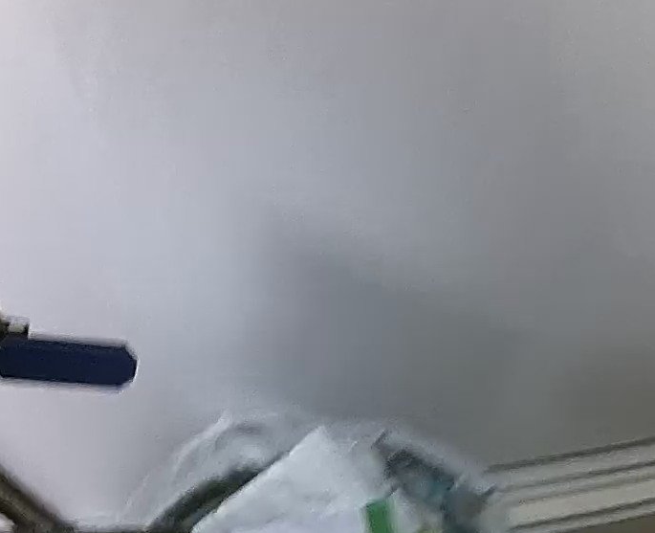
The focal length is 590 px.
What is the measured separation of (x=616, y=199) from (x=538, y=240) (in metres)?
0.045

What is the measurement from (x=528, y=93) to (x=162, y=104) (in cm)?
14.3

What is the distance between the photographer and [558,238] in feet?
0.910

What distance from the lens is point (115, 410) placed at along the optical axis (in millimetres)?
314

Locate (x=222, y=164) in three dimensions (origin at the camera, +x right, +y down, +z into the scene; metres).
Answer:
(-0.042, -0.042, 0.234)

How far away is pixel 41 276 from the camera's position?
0.254m

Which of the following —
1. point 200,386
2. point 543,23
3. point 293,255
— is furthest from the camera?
point 200,386

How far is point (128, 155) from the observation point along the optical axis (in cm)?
22.6

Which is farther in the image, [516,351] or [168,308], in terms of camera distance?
[516,351]

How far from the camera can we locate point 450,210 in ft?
0.857

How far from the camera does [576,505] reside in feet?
1.429

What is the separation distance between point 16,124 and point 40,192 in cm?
3.3

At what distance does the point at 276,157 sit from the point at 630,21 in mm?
155

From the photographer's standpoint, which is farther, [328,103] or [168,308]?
[168,308]

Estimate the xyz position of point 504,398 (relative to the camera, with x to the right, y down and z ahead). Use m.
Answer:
(0.112, 0.081, 0.353)

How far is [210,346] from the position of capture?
0.296 meters

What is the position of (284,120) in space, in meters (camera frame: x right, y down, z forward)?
(-0.017, -0.058, 0.226)

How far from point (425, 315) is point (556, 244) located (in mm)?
77

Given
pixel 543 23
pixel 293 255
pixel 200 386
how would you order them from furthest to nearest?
pixel 200 386 → pixel 293 255 → pixel 543 23

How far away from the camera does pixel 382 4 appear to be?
0.657ft

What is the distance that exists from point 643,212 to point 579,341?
9.4 centimetres

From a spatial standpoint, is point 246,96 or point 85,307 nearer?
point 246,96

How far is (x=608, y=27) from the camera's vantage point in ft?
0.682
